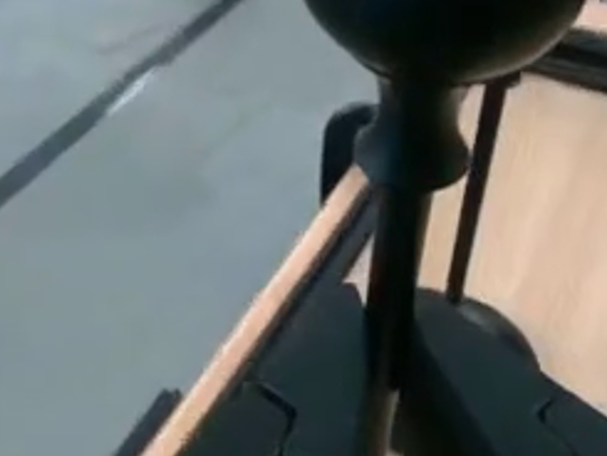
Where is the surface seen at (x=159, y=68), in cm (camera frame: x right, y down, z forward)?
(-40.1, -44.9, 222.8)

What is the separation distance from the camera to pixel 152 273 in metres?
1.662

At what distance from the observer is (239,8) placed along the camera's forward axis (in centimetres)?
246.6

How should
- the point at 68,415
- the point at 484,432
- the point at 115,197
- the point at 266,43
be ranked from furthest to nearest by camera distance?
the point at 266,43, the point at 115,197, the point at 68,415, the point at 484,432

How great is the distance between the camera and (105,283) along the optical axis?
5.400 feet

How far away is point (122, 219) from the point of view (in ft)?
5.843

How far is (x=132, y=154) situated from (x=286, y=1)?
0.856 m

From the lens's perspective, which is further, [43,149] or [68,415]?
[43,149]

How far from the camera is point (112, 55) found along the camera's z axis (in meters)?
2.271

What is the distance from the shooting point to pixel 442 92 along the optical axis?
81mm

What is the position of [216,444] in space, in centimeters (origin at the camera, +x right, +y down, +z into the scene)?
(-0.7, 1.7, 6.5)

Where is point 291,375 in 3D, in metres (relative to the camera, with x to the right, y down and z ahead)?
(-0.001, 0.014, 0.078)

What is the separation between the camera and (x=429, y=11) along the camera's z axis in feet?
0.236

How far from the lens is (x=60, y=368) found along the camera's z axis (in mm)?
1498

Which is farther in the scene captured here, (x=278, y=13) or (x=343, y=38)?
(x=278, y=13)

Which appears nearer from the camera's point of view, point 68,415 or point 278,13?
point 68,415

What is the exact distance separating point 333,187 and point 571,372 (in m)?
0.343

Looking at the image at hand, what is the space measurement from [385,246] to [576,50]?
654 millimetres

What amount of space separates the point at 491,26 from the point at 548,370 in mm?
233

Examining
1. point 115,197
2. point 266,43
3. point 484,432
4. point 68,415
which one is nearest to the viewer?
point 484,432

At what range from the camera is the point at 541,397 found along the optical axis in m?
0.074

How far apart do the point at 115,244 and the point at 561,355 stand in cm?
152.3

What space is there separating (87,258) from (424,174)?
5.512 ft
